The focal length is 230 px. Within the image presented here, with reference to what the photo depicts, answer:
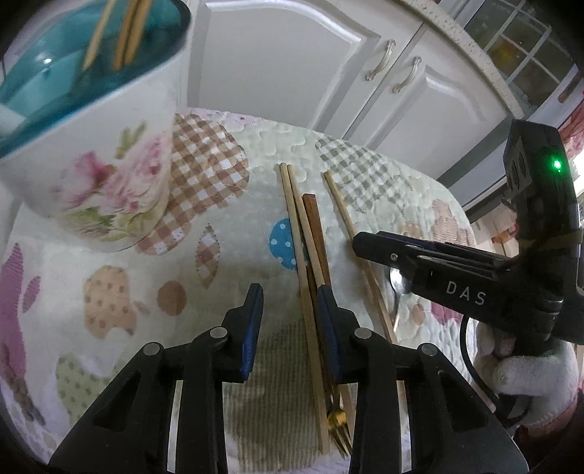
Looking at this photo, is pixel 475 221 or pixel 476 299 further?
pixel 475 221

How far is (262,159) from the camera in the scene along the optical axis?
0.629ft

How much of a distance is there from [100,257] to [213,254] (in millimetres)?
85

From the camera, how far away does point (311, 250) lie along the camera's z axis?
6.30 inches

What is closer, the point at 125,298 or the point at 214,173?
the point at 125,298

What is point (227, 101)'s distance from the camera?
37.4cm

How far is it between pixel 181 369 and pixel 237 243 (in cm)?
9.9

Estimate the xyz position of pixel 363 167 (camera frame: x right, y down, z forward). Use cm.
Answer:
(8.2, -7.8, 23.1)

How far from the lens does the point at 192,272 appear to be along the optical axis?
135 millimetres

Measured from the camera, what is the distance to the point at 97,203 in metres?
0.071

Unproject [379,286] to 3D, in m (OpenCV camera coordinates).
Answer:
(0.076, 0.040, 0.177)

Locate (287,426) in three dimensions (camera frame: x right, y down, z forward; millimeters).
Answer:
(-1, 123, 109)

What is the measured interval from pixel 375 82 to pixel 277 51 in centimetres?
20.3

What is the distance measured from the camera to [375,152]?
0.254 m

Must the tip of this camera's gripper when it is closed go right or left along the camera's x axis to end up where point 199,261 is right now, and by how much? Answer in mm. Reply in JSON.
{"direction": "left", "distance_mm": 58}

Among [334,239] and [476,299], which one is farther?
[334,239]

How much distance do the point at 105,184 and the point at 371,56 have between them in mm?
447

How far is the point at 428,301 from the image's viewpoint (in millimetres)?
188

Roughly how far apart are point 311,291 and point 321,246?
3.5 cm

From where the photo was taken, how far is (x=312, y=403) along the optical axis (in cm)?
12.1

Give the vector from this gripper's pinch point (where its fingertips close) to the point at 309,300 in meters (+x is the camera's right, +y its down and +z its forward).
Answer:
(0.014, 0.007, 0.017)

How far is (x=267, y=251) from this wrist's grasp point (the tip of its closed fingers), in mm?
40

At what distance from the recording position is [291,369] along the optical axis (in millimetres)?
128

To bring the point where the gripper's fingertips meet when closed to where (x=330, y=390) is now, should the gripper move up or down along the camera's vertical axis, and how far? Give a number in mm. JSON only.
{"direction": "down", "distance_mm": 66}

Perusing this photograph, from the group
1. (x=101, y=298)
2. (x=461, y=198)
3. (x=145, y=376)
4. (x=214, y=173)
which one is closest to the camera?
(x=145, y=376)

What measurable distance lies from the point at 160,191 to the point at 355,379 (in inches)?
5.49

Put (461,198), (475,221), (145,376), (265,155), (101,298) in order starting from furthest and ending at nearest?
(475,221)
(461,198)
(265,155)
(101,298)
(145,376)
